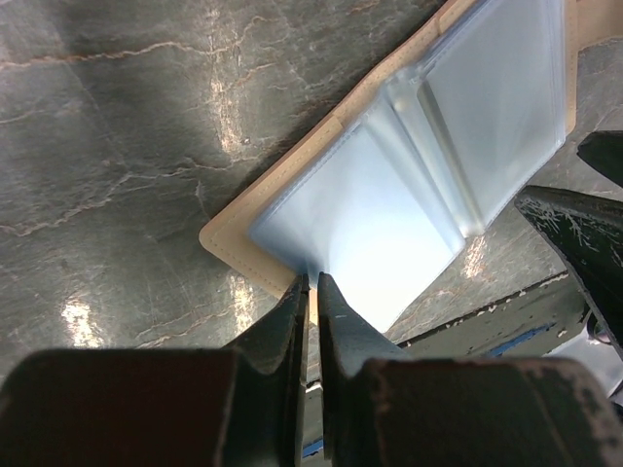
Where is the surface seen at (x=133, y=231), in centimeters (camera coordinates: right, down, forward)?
(-5.3, -0.1, 11.0)

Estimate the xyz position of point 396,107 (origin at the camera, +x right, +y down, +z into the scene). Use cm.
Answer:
(2.6, -4.2, 12.7)

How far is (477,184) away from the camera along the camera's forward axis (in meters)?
0.16

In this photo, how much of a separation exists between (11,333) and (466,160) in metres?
0.17

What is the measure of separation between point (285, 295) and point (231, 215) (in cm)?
3.1

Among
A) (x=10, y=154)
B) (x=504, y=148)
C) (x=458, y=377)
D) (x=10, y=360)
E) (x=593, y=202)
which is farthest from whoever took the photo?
(x=504, y=148)

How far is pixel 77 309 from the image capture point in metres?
0.11

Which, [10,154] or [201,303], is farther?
[201,303]

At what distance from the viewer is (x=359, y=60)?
117 millimetres

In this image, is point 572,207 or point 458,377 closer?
point 458,377

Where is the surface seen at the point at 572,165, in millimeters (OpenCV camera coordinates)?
(145, -39, 214)

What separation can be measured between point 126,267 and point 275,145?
0.192 ft

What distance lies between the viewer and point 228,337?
152mm

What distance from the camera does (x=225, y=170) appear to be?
11.4 cm

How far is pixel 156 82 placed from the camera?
0.09m

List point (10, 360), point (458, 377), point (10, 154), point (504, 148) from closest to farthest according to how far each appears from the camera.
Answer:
point (458, 377) < point (10, 154) < point (10, 360) < point (504, 148)

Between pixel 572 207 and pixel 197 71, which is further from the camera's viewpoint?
pixel 572 207

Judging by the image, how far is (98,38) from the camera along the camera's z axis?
0.08 metres

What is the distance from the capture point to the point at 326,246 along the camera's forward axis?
0.14m

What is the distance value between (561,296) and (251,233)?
0.30 m

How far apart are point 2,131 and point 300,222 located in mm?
82

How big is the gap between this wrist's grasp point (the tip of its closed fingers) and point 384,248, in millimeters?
34

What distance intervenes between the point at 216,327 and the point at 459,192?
0.373ft

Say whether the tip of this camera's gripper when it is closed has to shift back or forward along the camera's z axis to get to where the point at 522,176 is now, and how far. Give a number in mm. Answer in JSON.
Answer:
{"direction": "forward", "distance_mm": 28}

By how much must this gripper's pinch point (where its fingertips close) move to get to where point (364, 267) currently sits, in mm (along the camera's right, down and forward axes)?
(21, -6, 8)

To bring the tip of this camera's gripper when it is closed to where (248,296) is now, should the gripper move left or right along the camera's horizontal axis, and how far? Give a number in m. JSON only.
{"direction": "left", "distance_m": 0.024}

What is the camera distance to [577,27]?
15.2 centimetres
